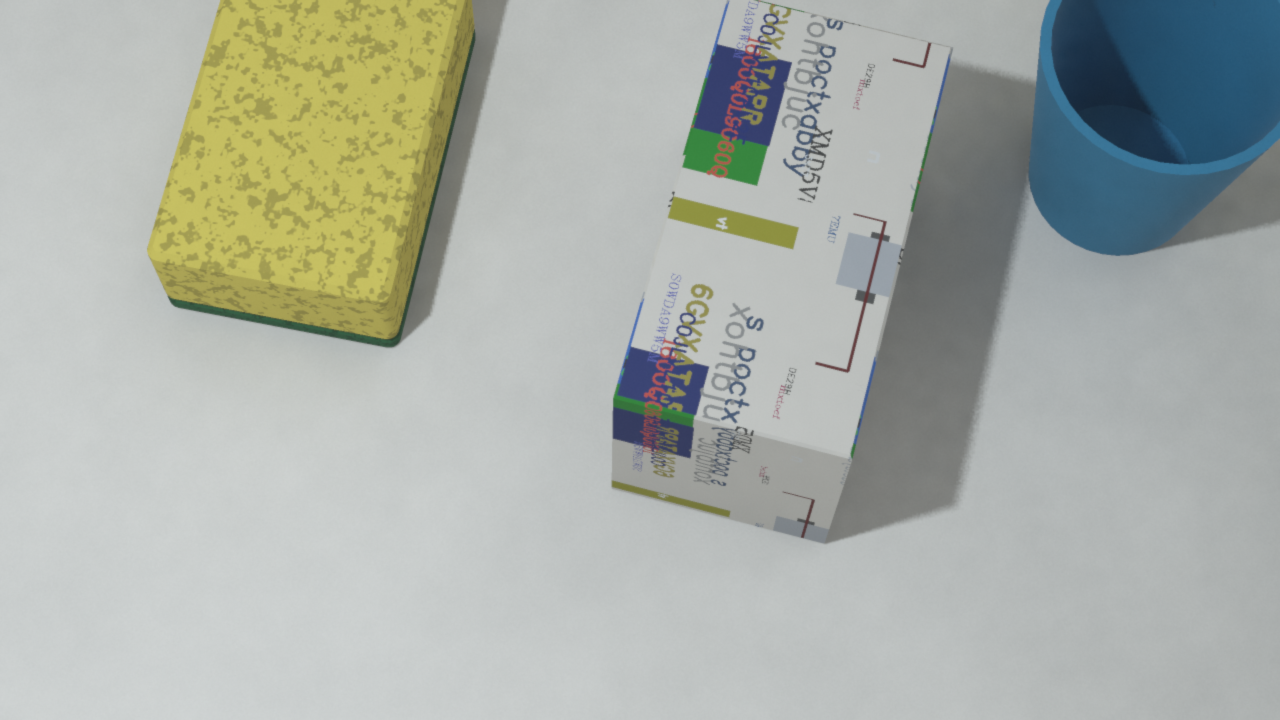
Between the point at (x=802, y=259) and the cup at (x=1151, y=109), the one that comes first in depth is the point at (x=802, y=259).
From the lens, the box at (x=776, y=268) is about 59.3 centimeters away.
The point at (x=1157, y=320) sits 67.4 centimeters from the camera.
